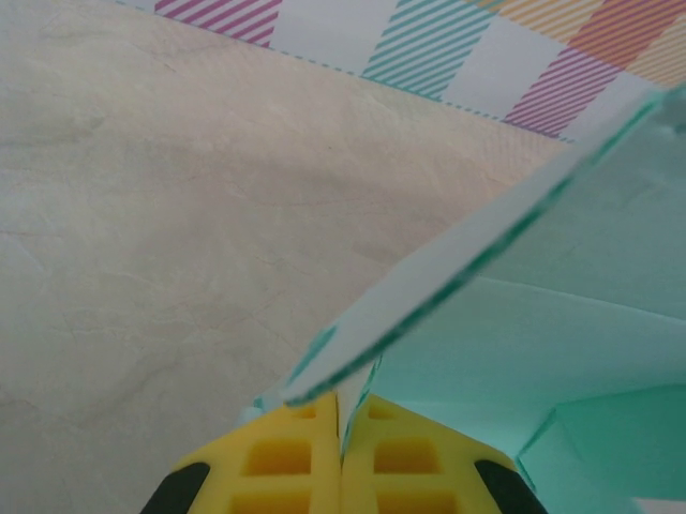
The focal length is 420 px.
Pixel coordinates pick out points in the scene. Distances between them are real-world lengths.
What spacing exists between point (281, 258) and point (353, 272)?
42mm

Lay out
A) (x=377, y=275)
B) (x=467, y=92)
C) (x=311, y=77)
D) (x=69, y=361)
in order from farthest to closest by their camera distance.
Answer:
(x=467, y=92)
(x=311, y=77)
(x=377, y=275)
(x=69, y=361)

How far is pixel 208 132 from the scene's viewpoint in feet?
0.832

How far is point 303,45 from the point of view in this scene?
350 millimetres

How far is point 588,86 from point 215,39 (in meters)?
0.377

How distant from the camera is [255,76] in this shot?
0.993ft

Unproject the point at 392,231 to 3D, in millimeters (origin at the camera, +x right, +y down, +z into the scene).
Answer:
(36, -17, 272)

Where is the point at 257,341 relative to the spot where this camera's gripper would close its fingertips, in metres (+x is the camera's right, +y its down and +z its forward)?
(-0.037, 0.003, 0.102)

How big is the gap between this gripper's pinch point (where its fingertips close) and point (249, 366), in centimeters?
10.2

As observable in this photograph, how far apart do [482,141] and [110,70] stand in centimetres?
30.4

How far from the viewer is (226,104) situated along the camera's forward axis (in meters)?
0.274

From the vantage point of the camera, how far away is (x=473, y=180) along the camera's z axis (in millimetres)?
346

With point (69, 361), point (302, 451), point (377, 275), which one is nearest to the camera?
point (302, 451)

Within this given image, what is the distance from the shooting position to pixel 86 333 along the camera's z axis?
0.167 meters

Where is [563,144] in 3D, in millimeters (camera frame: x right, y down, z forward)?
(250, -127, 462)

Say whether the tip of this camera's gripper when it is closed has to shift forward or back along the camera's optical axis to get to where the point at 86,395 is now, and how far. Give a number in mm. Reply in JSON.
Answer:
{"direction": "forward", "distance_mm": 63}

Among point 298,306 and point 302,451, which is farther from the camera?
point 298,306

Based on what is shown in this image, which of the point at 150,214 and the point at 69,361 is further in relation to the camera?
the point at 150,214

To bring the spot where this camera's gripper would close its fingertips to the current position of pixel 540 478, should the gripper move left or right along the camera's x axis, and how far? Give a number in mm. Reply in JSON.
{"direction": "right", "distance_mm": 82}

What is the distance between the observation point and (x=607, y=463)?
16.1 cm

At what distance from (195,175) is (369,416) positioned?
0.190 m

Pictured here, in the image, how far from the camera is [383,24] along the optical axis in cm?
34.5

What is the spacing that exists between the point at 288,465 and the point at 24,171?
19.7 cm

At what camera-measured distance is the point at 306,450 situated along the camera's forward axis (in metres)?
0.070

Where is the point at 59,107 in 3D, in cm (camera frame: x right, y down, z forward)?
(-14.6, -8.0, 22.0)

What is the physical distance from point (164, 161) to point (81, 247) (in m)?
0.068
